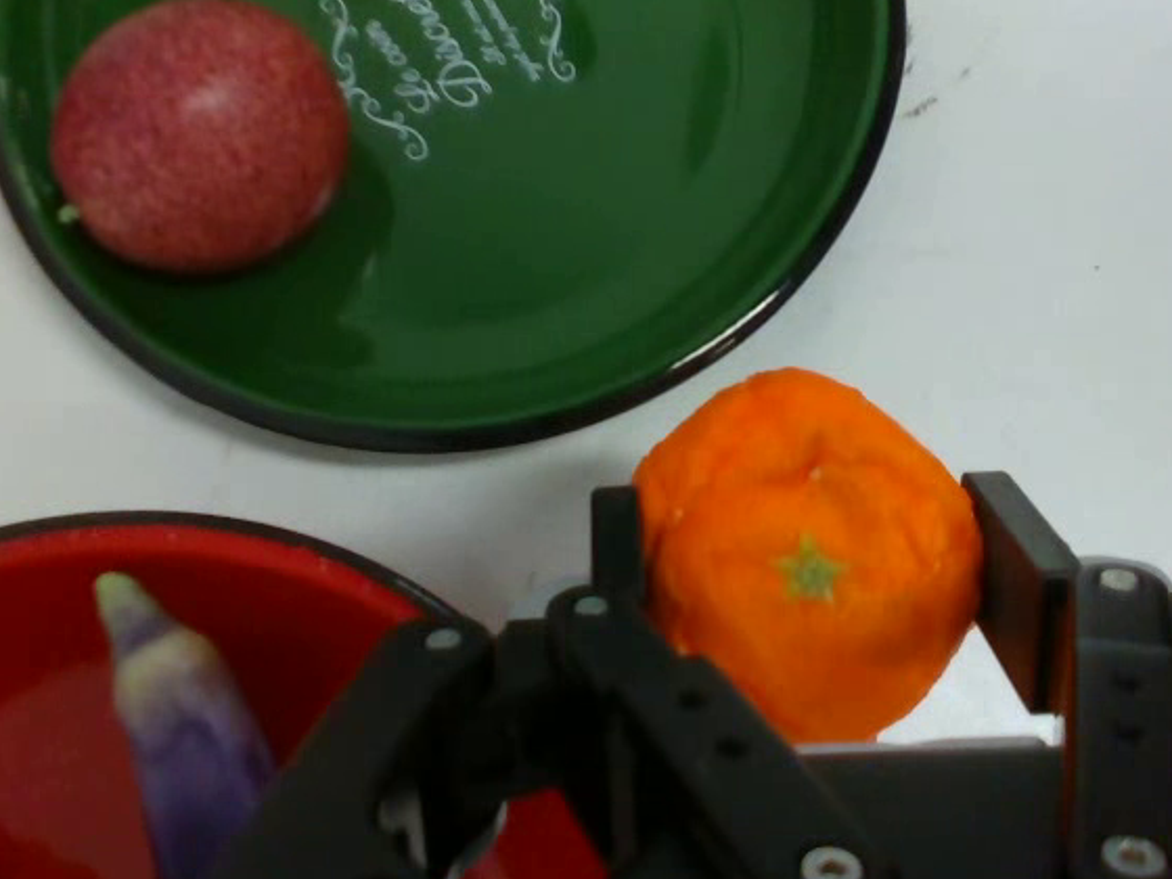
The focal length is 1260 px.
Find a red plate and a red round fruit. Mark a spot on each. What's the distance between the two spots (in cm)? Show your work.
Red plate: pixel (53, 587), depth ≈ 26.9 cm
Red round fruit: pixel (197, 130), depth ≈ 26.9 cm
Gap across the image ≈ 10.1 cm
Depth gap = 26.9 - 26.9 = 0.0 cm
Straight-line distance = sqrt(gap across the image^2 + depth gap^2) = sqrt(10.1^2 + 0.0^2) = 10.1 cm
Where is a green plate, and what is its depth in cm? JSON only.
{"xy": [662, 212], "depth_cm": 31.6}
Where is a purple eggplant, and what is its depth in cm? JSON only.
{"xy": [185, 735], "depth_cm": 25.3}
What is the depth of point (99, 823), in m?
0.287
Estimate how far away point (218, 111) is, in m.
0.270
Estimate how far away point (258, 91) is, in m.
0.274
